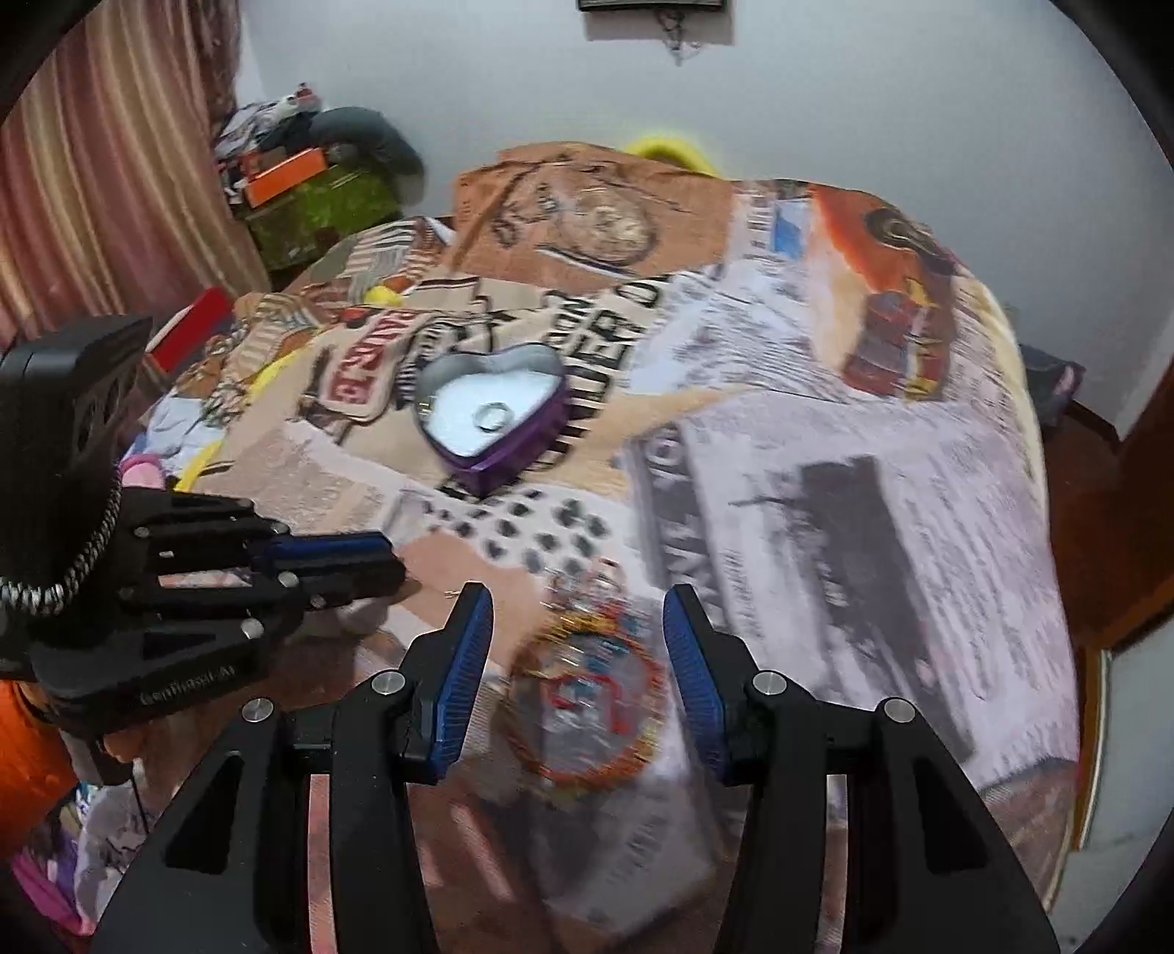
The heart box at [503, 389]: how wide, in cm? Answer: 9.3
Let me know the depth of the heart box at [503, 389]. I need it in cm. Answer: 27.8
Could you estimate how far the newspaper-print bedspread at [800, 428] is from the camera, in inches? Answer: 8.7
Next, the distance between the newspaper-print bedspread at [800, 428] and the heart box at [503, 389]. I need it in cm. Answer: 17.8
